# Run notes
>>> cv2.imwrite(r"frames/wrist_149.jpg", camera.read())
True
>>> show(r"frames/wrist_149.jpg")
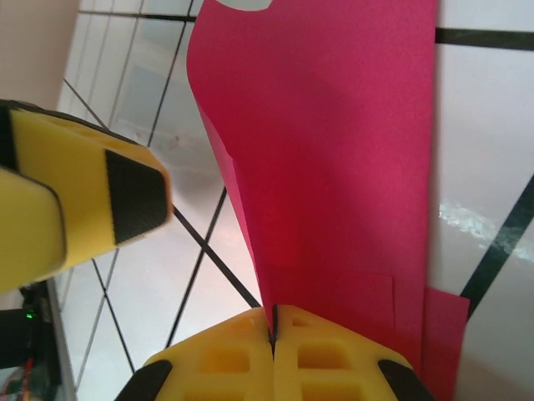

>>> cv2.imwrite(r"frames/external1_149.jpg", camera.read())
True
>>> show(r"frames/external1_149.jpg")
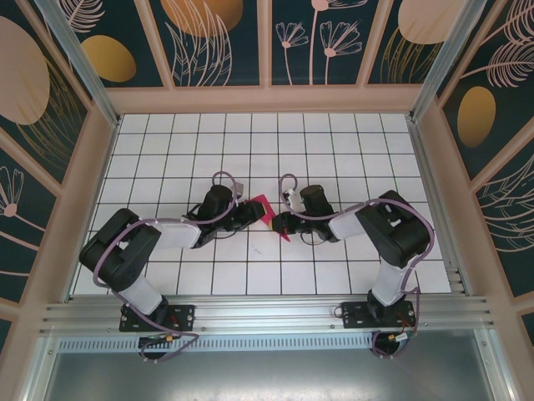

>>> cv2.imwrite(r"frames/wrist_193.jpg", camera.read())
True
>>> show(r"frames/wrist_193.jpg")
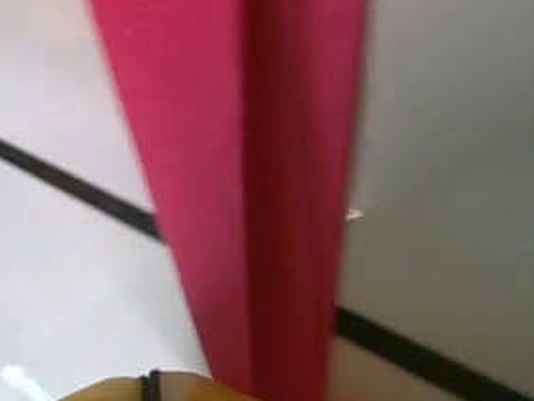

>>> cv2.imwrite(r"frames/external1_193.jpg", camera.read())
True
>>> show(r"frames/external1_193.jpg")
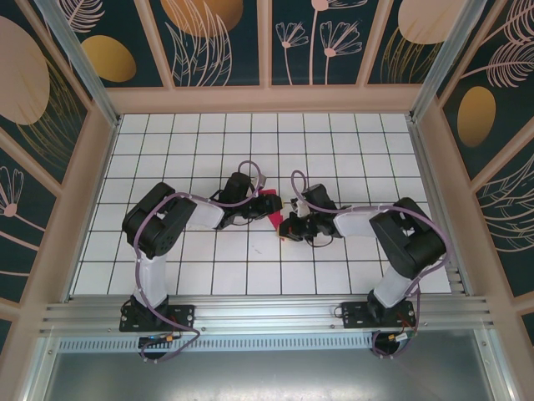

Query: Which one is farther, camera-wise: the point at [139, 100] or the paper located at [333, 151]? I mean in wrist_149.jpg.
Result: point at [139, 100]
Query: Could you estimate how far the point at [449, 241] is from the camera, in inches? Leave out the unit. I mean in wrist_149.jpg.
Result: 3.0
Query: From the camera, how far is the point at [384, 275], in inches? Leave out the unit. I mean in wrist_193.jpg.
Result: 3.1
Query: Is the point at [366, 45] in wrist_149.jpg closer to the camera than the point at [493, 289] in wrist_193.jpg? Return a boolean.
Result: false
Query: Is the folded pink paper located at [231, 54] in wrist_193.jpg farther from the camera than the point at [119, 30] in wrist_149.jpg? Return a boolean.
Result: false
